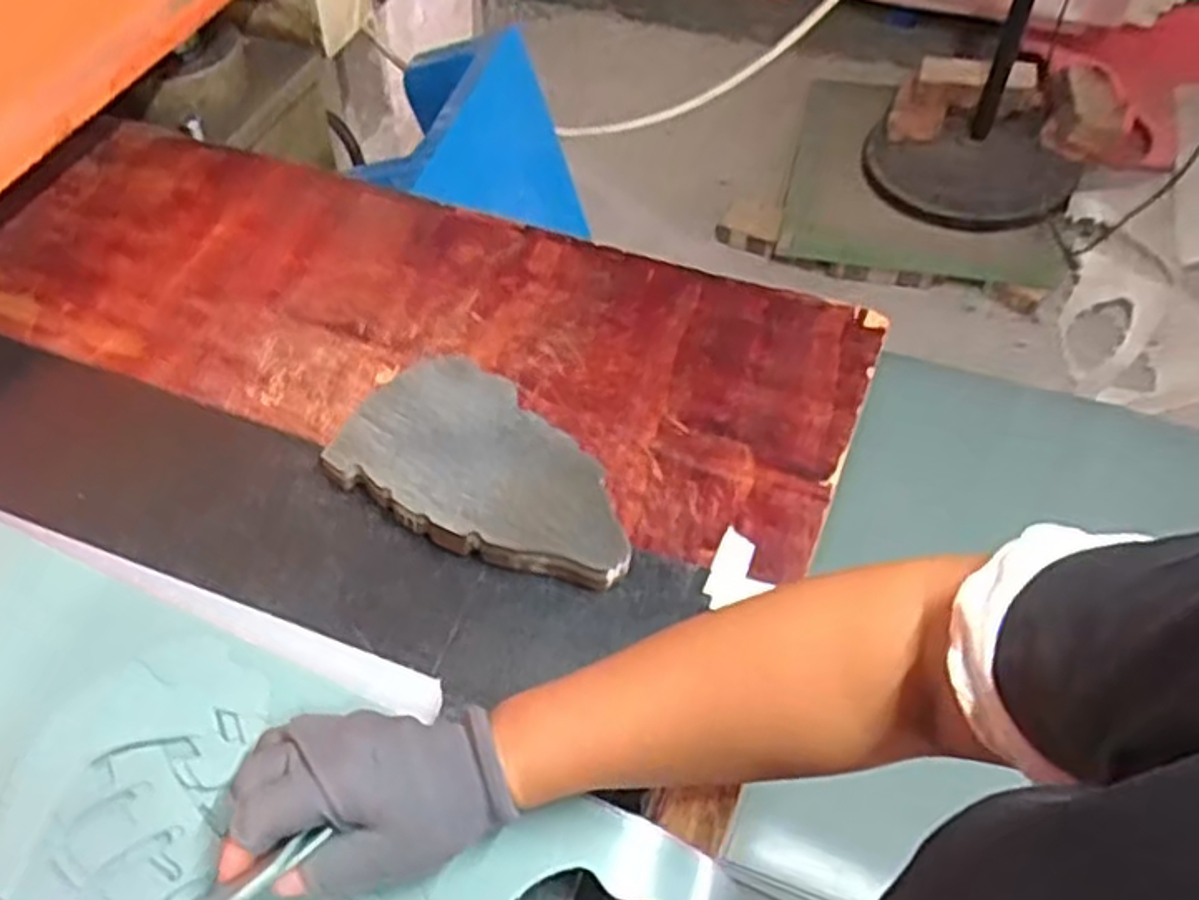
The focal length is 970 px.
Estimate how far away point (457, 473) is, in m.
0.586
